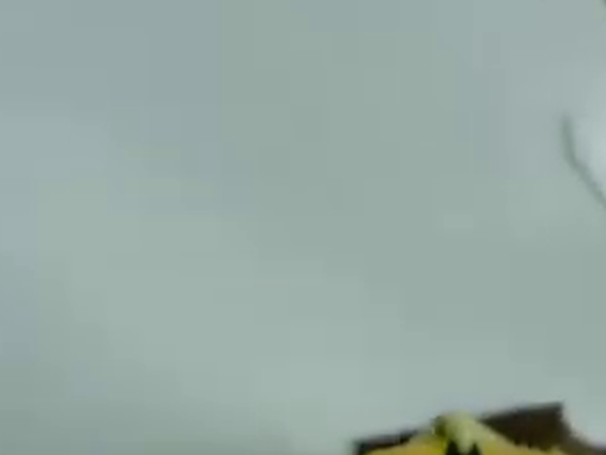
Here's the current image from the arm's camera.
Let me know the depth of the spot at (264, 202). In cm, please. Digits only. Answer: 17.9
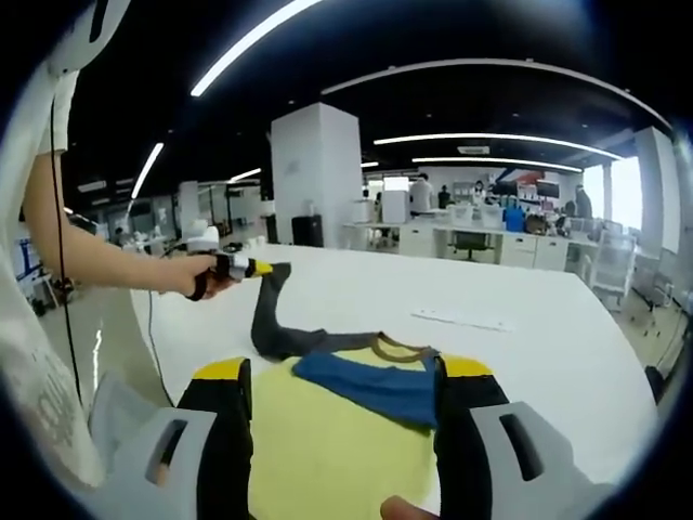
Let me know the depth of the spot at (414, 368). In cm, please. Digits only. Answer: 39.1
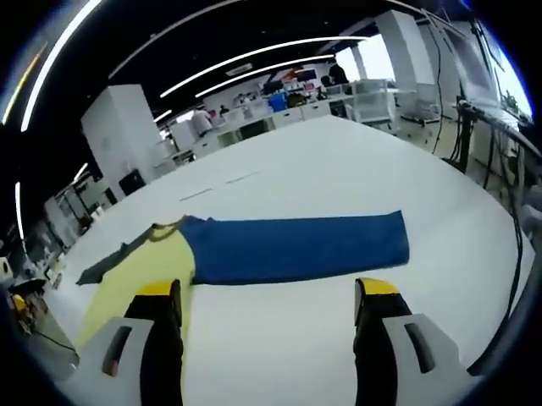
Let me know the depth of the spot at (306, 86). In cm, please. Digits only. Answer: 423.3
